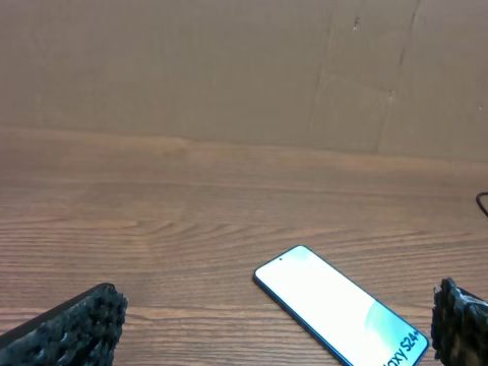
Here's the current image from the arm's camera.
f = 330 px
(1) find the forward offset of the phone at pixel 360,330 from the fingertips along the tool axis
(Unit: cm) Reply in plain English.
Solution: The axial distance from the jaws to the phone at pixel 360,330 is 12.9cm.
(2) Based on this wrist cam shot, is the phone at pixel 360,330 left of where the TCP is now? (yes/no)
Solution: no
